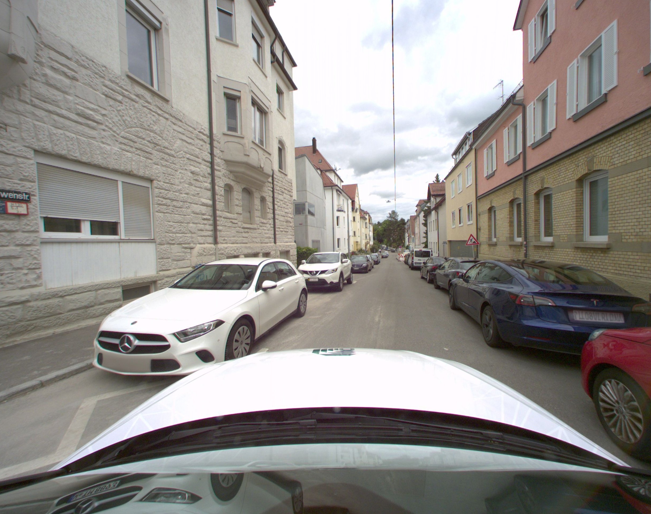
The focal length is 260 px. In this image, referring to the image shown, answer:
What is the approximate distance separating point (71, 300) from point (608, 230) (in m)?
12.4

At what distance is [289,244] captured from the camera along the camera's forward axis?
15.0m

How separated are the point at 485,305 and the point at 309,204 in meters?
19.9

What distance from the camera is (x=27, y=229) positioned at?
436 centimetres

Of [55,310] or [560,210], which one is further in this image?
[560,210]

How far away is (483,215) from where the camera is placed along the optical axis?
1582 cm

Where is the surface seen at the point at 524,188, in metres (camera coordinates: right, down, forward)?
(8.29, -2.81, 10.56)

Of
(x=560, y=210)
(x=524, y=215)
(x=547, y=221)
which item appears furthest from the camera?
(x=524, y=215)

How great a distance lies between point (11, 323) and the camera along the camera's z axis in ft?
13.5

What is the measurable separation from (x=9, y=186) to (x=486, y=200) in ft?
60.9

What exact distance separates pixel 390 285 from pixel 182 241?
824cm

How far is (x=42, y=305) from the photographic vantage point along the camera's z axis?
449 cm

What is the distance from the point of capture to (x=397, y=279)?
47.6 feet

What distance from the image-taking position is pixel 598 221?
7.65 m

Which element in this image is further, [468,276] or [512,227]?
[512,227]

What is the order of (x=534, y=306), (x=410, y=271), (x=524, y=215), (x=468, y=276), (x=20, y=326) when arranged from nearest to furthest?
(x=534, y=306) < (x=20, y=326) < (x=468, y=276) < (x=524, y=215) < (x=410, y=271)

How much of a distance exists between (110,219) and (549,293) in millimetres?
8171

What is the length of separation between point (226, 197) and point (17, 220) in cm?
604

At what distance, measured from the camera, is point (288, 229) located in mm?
15088

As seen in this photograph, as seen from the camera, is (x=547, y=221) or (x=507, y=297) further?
(x=547, y=221)

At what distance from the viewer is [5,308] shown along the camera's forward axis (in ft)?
13.4

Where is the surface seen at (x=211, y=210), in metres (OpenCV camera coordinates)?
(-3.86, -1.56, 8.78)

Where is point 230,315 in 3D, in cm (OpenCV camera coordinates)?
(-122, 74, 335)
